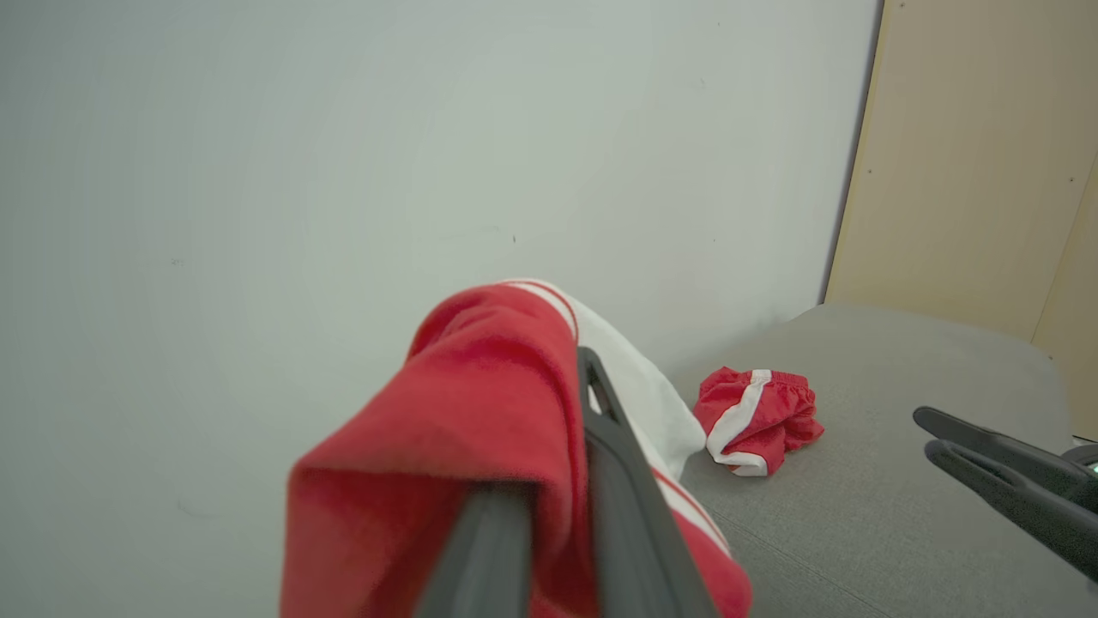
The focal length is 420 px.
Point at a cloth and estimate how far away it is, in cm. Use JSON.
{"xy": [757, 404], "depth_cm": 49.0}
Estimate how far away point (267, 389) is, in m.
0.422
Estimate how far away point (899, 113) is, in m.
1.176
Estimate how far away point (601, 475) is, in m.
0.070
